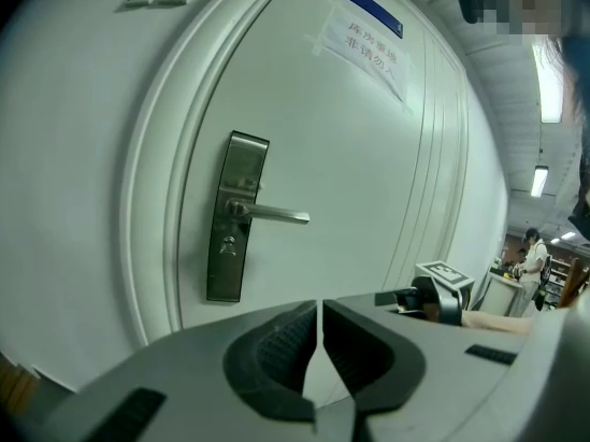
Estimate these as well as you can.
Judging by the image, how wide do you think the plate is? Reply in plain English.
2.7 in, roughly.

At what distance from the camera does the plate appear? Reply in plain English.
The plate sits about 11.2 in away.

